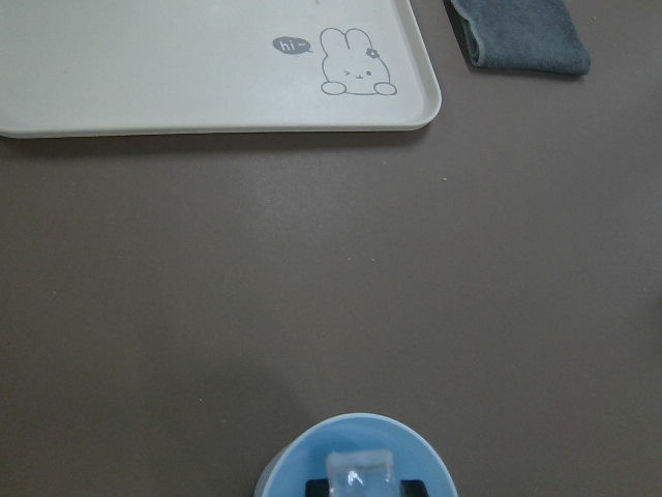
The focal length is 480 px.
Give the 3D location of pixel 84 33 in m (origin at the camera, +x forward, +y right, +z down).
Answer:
(0.305, -0.157, -0.139)

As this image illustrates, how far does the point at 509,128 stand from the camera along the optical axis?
1.260 feet

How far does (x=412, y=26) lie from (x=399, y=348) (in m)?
0.26

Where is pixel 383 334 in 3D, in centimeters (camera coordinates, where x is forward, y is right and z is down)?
(28.8, 3.1, 5.0)

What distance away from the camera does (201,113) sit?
0.31 metres

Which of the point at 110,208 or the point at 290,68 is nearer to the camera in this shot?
the point at 110,208

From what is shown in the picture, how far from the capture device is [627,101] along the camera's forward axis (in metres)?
0.44

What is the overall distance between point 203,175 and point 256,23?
133 millimetres

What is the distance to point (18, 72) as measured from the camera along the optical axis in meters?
0.28

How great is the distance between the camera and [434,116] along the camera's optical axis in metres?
0.37

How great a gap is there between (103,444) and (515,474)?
0.22 meters

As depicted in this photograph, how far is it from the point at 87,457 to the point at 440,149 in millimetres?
290

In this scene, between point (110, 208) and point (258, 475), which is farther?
point (110, 208)

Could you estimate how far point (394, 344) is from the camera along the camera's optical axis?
0.29m

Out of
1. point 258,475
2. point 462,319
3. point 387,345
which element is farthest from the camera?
point 462,319

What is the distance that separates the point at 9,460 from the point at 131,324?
0.08 m

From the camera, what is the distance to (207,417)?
24.5cm

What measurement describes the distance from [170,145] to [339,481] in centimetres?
21.9

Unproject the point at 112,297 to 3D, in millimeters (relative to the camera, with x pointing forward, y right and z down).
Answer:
(253, -115, 24)

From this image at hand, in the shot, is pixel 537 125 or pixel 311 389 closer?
pixel 311 389

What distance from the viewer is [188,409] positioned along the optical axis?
243mm

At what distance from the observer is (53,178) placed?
0.27m

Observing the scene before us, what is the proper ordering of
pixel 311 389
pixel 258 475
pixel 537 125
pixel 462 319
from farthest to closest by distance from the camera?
pixel 537 125, pixel 462 319, pixel 311 389, pixel 258 475
